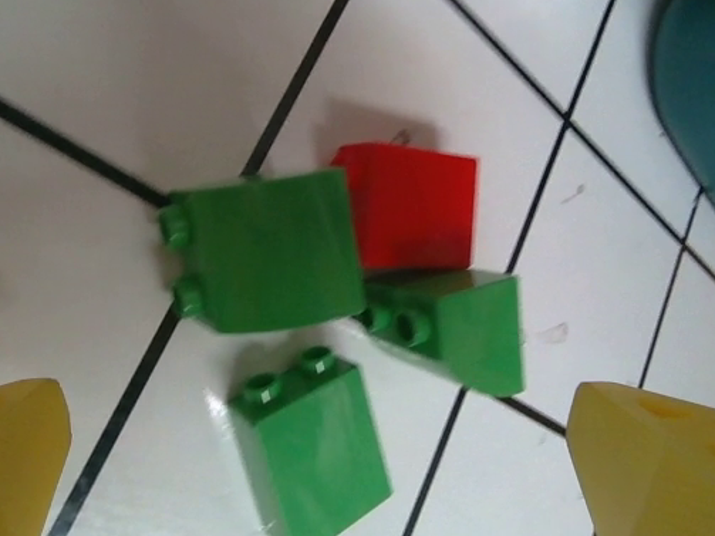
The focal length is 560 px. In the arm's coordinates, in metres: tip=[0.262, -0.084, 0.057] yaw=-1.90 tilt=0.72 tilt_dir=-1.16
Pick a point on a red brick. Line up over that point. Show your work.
Red brick: at (411, 205)
Where the gripper would land: (205, 345)
Error right in the picture: about 0.050 m
Error up in the picture: about 0.033 m
Picture right, in the arm's axes = (cos(yaw), sin(yaw)) = (cos(-1.90), sin(-1.90)) = (-0.323, -0.946)
Picture up, in the arm's axes = (-sin(yaw), cos(yaw)) = (0.946, -0.323)
Move = error right * picture right + error up * picture up = 0.050 * (-0.323, -0.946) + 0.033 * (0.946, -0.323) = (0.015, -0.058) m
New position = tip + move = (0.262, -0.084) + (0.015, -0.058) = (0.277, -0.142) m
Distance to move = sqrt(0.015^2 + (-0.058)^2) = 0.060 m
Lined up already (within 0.02 m)? 0.060 >= 0.02, so no
